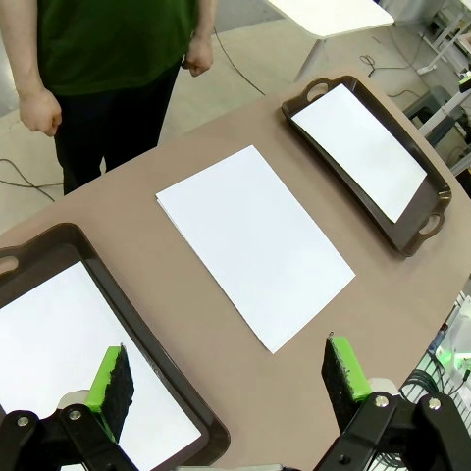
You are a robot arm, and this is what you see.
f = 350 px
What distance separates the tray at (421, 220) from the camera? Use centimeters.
66.5
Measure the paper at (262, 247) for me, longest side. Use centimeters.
30.2
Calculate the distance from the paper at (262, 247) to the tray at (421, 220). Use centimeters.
38.8
